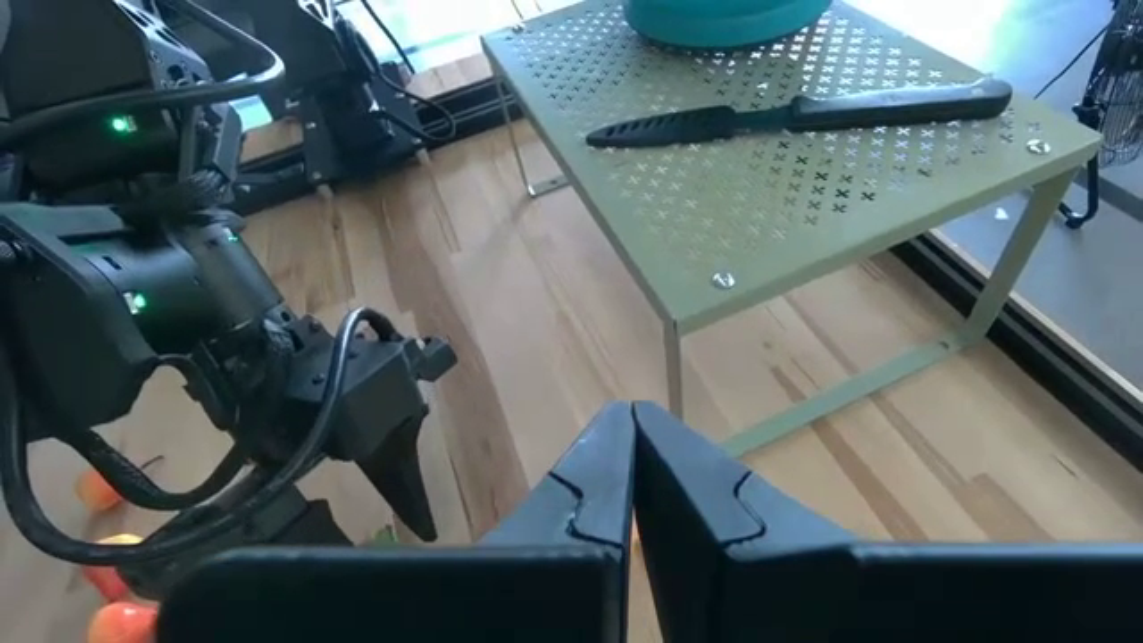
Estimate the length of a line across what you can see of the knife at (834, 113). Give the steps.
Actual span ≈ 21.7 cm
Endpoints: (586, 139), (1010, 95)
Apparent span = sqrt((1010 - 586)^2 + (139 - 95)^2) = 426 px
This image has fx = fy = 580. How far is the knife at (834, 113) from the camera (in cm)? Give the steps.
Distance from the camera = focal length * actual span / apparent span = 580 * 21.7 / 426 = 29.5 cm
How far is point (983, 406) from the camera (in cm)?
35.5
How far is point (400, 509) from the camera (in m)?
0.324
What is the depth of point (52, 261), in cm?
18.1
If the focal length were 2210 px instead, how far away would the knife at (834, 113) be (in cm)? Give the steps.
Distance from the camera = focal length * actual span / apparent span = 2210 * 21.7 / 426 = 112.6 cm
